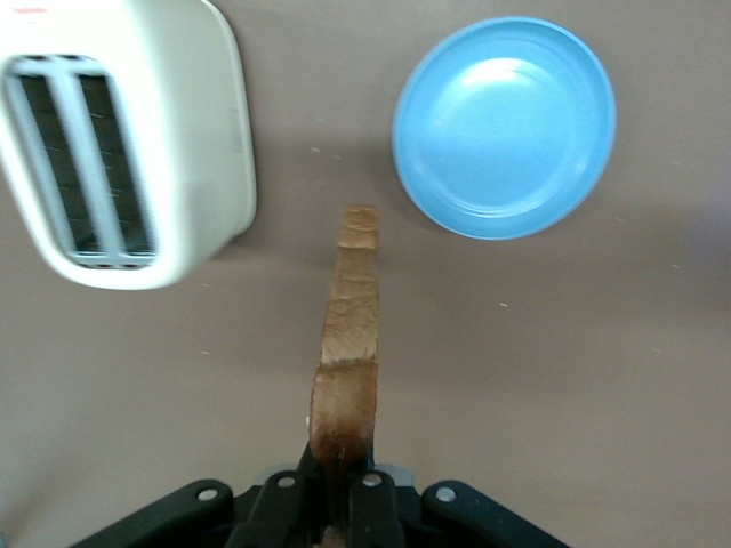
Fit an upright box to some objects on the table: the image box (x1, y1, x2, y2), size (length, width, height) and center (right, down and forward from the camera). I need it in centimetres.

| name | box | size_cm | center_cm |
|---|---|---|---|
| blue plate | [393, 17, 616, 240] | [19.5, 19.4, 2.1] | [12.7, -13.0, 42.1] |

